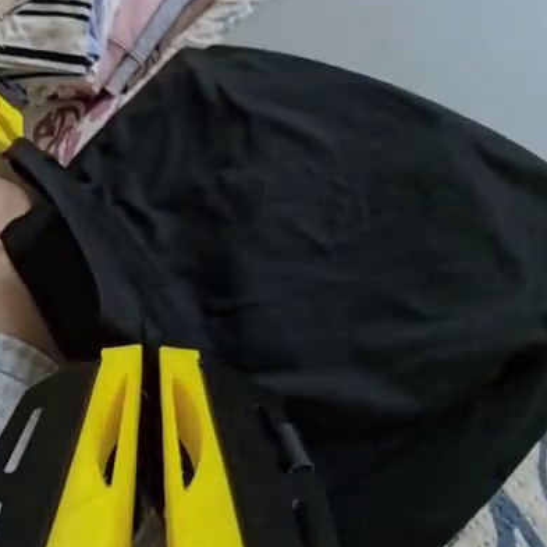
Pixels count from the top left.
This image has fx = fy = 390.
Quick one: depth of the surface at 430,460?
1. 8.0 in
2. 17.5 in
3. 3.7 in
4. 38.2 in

1.

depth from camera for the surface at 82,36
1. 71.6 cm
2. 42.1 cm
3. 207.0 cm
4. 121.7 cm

2.

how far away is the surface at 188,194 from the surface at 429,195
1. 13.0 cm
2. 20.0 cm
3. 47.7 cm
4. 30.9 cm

2.

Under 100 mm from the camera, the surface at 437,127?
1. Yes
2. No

2.

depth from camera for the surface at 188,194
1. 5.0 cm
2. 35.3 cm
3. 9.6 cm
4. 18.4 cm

2.

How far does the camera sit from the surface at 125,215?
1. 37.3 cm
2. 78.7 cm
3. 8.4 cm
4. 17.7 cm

1.

